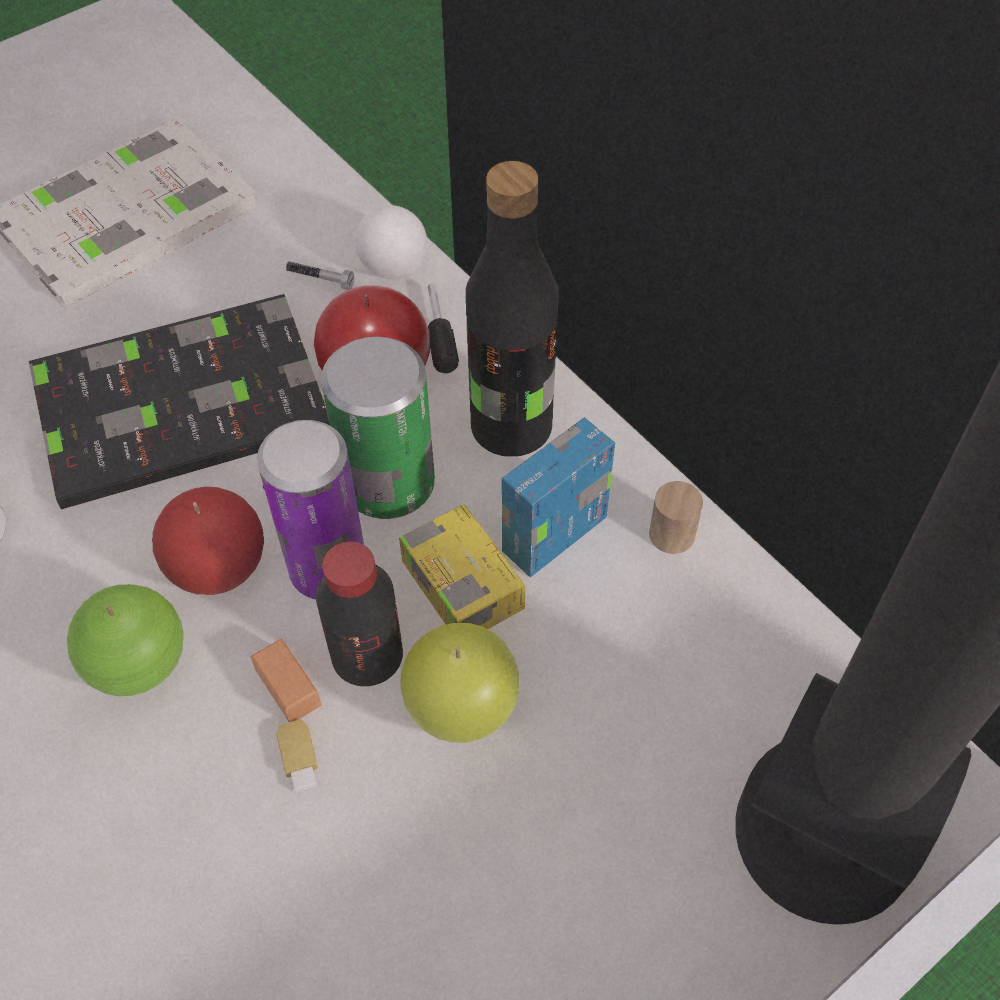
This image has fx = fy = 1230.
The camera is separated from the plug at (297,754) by 29.6 in.
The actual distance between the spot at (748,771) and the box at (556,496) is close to 8.1 in.
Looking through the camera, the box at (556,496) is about 30.6 in away.
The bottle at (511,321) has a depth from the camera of 30.5 in.
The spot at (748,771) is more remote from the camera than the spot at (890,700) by 9.7 in.
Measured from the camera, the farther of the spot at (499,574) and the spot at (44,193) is the spot at (44,193).
